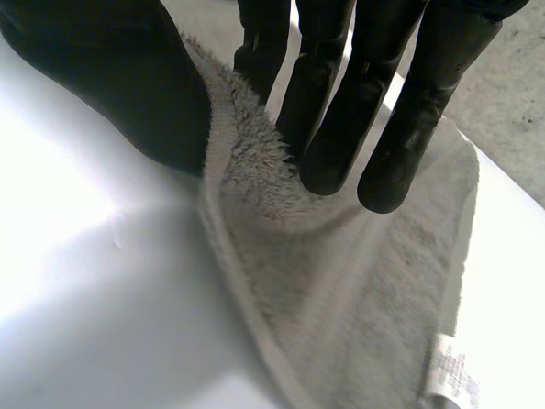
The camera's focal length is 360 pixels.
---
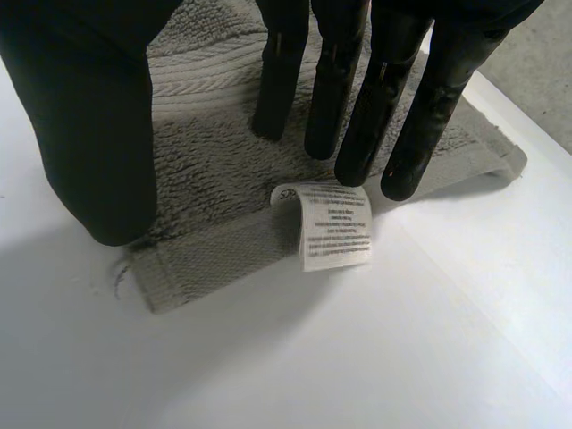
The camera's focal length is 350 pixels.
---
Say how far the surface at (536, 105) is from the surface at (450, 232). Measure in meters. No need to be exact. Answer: Somewhere around 0.38 metres.
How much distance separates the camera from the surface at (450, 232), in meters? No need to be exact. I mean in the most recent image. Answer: It's about 0.35 metres away.
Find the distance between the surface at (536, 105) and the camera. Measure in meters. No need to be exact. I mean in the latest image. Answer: Estimated at 0.56 metres.
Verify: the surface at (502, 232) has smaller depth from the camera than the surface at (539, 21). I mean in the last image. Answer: Yep
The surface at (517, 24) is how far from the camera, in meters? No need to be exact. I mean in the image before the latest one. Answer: That's 0.54 metres.
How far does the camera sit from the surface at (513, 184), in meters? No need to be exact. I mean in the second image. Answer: Looks like 0.43 metres.
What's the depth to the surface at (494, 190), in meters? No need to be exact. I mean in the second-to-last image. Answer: It's 0.53 metres away.
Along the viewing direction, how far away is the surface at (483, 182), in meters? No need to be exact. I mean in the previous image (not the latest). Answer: It's roughly 0.53 metres from the lens.
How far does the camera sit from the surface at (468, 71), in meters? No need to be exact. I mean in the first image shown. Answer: 0.59 metres from the camera.
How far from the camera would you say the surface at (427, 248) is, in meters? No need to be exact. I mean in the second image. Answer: It's about 0.32 metres away.
